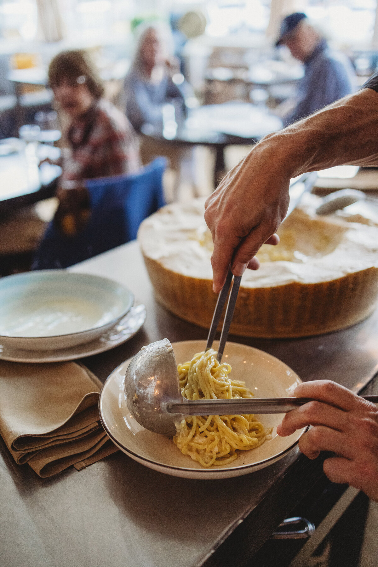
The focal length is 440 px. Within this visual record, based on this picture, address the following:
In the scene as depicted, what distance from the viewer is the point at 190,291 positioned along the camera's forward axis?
38.8 inches

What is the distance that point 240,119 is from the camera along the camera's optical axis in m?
3.46

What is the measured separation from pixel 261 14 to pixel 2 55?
13.7 ft

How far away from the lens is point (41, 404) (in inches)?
29.7

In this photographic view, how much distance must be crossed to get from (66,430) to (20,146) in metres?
2.59

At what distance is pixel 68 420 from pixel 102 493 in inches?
5.3

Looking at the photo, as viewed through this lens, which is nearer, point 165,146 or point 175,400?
point 175,400

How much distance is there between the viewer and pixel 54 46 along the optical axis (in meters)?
7.43

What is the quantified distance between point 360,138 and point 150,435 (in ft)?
2.02

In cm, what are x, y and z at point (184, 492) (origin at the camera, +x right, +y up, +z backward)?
(-1, -30, -63)

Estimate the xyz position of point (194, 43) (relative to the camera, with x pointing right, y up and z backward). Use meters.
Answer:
(0.09, 4.20, -7.62)

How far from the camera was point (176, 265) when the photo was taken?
1.01 metres

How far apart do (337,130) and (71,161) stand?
1.97 m

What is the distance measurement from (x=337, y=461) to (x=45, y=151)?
2.49 metres

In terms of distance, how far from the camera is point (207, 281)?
939 millimetres

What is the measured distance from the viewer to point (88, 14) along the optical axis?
7883mm

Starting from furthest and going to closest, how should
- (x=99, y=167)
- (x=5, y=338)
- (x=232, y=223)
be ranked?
(x=99, y=167)
(x=5, y=338)
(x=232, y=223)

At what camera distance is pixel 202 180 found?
4.75 metres

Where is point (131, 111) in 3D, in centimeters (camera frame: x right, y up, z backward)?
(-52, 156, -393)

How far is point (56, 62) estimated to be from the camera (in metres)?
2.22

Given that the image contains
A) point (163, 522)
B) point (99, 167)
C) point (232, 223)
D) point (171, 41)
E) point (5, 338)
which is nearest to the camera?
point (163, 522)

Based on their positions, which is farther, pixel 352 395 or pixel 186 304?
pixel 186 304

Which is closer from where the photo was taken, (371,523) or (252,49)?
(371,523)
